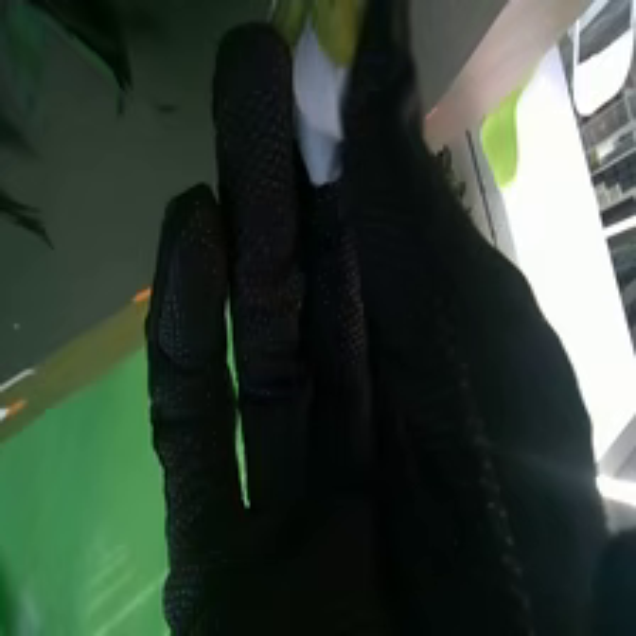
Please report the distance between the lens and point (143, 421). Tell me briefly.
Around 395 millimetres.
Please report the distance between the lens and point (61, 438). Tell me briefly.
Around 361 millimetres.
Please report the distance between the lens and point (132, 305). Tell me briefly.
Around 267 millimetres.
